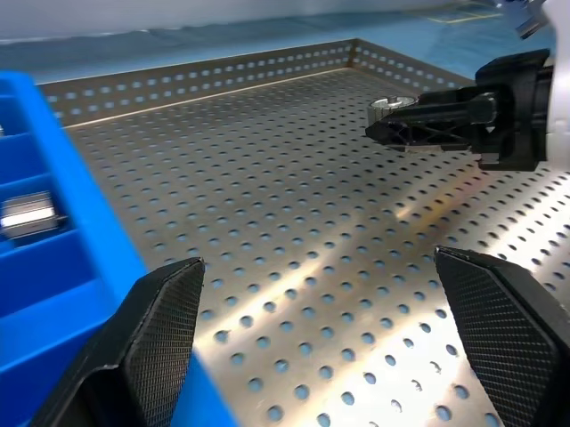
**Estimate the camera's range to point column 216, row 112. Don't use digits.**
thirty-four centimetres

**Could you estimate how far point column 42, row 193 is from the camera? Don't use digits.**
nineteen centimetres

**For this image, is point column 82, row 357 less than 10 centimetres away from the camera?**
yes

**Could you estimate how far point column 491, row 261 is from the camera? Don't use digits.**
eight centimetres

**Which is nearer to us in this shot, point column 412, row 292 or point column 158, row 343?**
point column 158, row 343

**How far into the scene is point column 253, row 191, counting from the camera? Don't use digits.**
twenty-six centimetres

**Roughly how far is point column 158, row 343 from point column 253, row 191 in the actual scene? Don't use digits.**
nineteen centimetres

